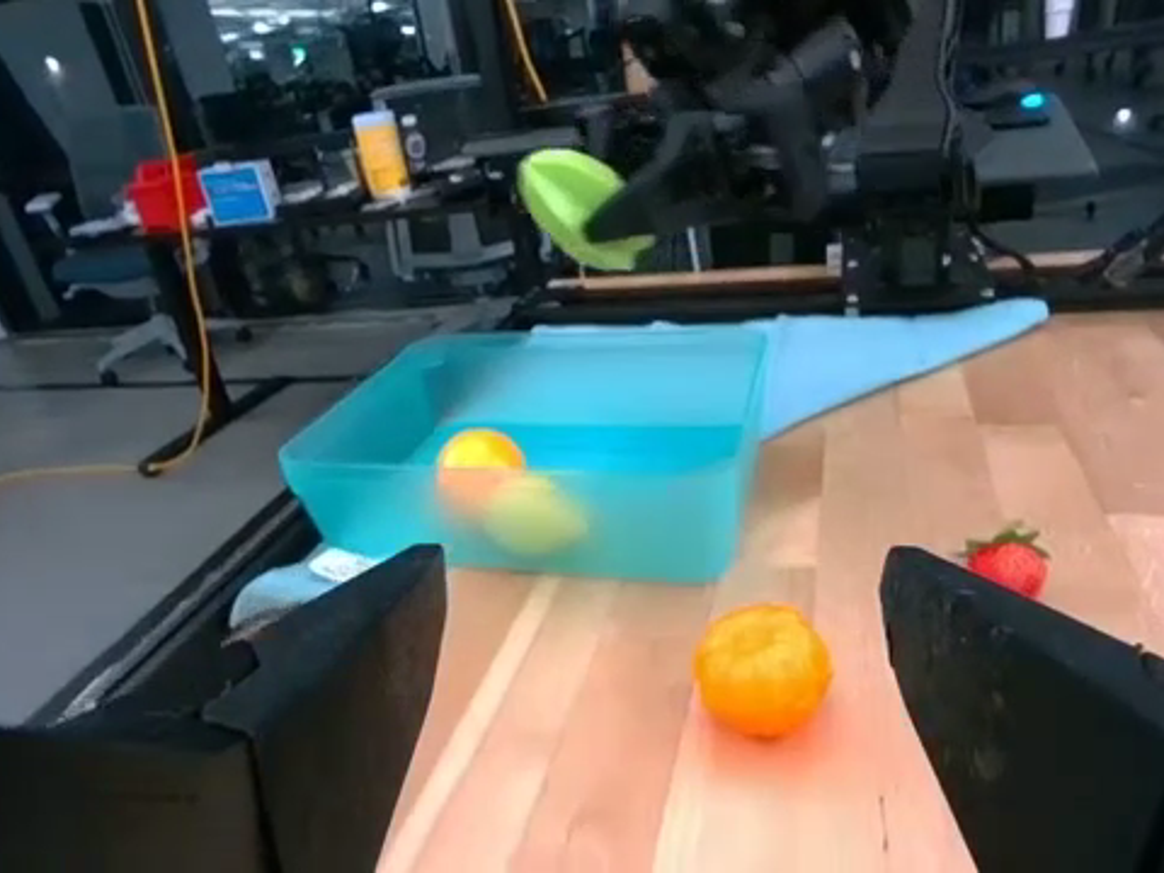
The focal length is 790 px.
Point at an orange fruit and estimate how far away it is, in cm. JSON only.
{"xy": [765, 658], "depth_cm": 28.5}
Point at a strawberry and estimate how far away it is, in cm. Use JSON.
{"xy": [1007, 558], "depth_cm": 33.2}
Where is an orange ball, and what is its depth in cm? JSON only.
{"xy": [469, 481], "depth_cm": 39.0}
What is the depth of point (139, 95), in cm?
362.2
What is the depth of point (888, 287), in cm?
66.2
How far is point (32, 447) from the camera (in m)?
2.965
